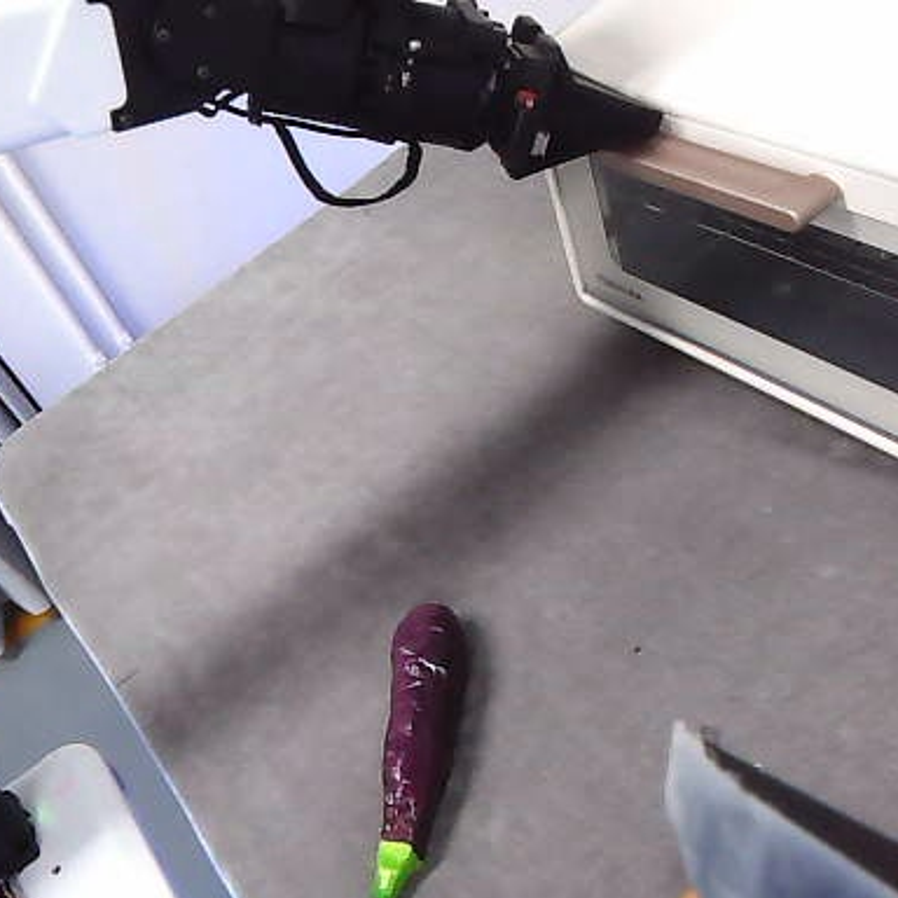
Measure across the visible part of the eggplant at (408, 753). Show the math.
Physical size ≈ 3.8 cm
Opposite edges: (383, 751), (453, 757)
Size in the image = √((453 - 383)² + (757 - 751)²) = 70 px
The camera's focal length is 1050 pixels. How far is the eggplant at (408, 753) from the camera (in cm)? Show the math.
Depth = focal length · physical size / size in the image = 1050 · 3.8 / 70 = 57.0 cm
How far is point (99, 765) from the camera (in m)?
0.663
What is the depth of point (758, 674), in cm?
54.0
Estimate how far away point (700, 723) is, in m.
0.537
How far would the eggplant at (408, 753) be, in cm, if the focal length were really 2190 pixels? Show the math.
Depth = focal length · physical size / size in the image = 2190 · 3.8 / 70 = 118.9 cm
